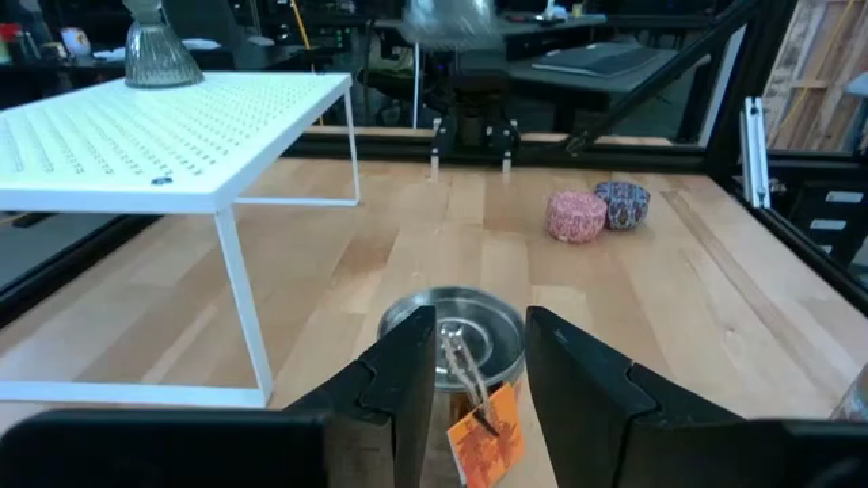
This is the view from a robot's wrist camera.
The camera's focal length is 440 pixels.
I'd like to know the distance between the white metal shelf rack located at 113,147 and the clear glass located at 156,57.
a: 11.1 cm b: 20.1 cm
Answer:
b
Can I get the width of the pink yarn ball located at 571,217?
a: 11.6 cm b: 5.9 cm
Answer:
b
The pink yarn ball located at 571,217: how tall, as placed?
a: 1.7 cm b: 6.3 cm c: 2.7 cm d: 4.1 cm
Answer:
d
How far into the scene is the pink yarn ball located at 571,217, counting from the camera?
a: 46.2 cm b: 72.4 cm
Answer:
a
